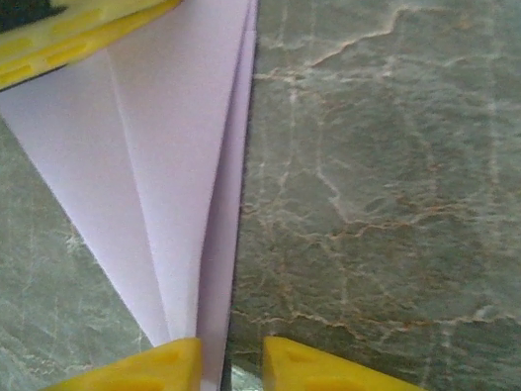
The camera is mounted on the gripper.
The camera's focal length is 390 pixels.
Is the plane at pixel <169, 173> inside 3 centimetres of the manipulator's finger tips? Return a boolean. False
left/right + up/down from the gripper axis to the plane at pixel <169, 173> 1.6 centimetres to the left, 3.9 centimetres up
